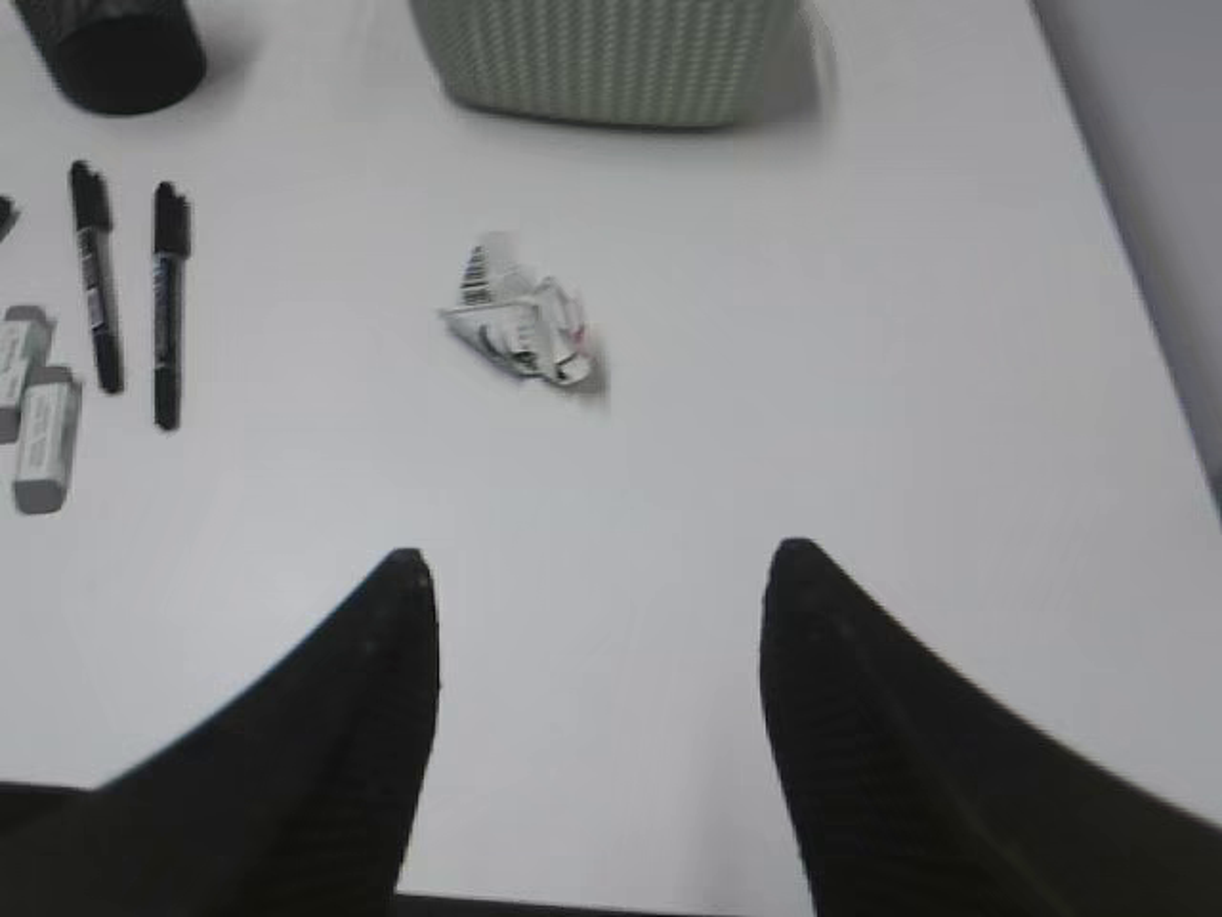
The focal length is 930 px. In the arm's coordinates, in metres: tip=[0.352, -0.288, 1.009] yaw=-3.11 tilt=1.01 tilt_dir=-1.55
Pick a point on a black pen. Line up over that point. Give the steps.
Black pen: pixel (90, 205)
Spot straight below the gripper: (584, 881)
Error right in the image ≈ -0.229 m
Error up in the image ≈ 0.288 m
Image right, in the arm's axes = (cos(yaw), sin(yaw)) = (cos(-3.11), sin(-3.11)) = (-1.000, -0.032)
Image up, in the arm's axes = (-sin(yaw), cos(yaw)) = (0.032, -1.000)
Move = error right * image right + error up * image up = -0.229 * (-1.000, -0.032) + 0.288 * (0.032, -1.000) = (0.238, -0.281) m
Target = tip + move = (0.352, -0.288) + (0.238, -0.281) = (0.590, -0.569) m
Length of the move = sqrt(0.238^2 + (-0.281)^2) = 0.368 m
Already lined up (within 0.02 m)? 0.368 >= 0.02, so no
